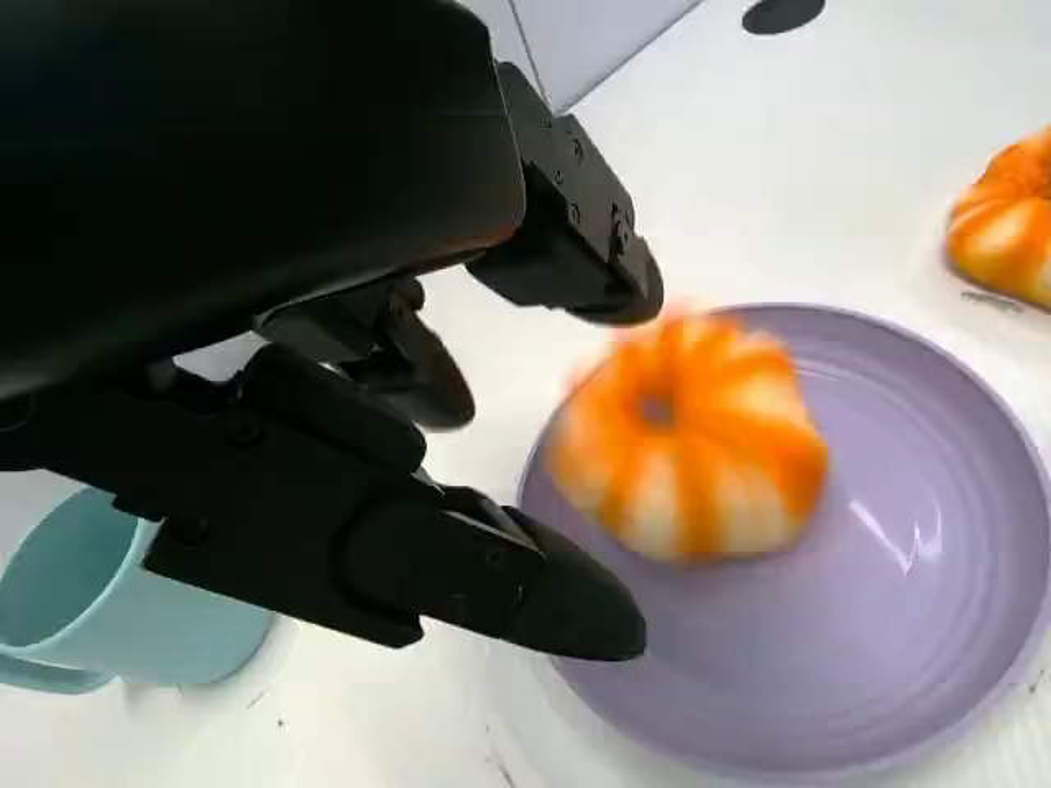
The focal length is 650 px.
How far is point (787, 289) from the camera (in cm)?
32.9
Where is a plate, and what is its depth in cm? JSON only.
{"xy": [920, 626], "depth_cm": 22.3}
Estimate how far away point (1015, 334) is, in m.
0.274
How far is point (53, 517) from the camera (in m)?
0.314
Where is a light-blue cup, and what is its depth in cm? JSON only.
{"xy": [99, 601], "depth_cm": 25.7}
